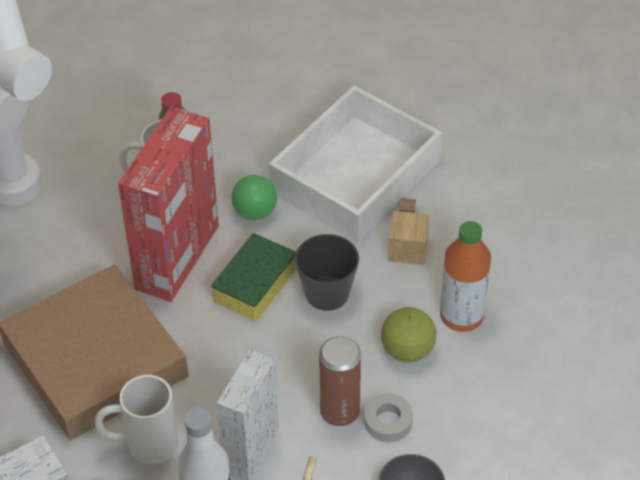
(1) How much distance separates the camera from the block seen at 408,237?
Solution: Approximately 217 centimeters.
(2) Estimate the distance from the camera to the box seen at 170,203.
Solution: Approximately 204 centimeters.
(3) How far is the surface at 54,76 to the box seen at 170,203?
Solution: Approximately 52 centimeters.
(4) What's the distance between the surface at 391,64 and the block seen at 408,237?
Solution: Approximately 41 centimeters.
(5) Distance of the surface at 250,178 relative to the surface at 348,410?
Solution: Approximately 41 centimeters.
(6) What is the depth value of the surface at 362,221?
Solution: Approximately 220 centimeters.
